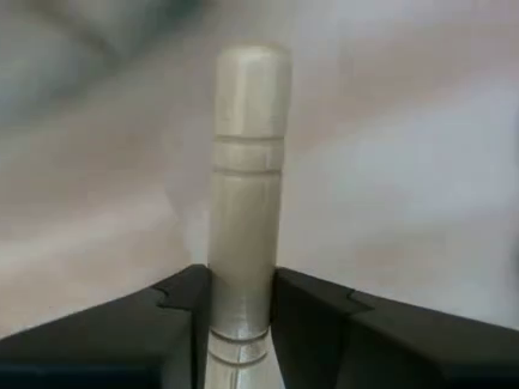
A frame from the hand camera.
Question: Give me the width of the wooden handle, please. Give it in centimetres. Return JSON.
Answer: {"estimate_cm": 1.5}

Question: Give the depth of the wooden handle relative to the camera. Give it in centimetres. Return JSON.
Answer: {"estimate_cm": 7.9}

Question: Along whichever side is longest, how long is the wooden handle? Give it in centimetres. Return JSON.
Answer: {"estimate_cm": 6.7}

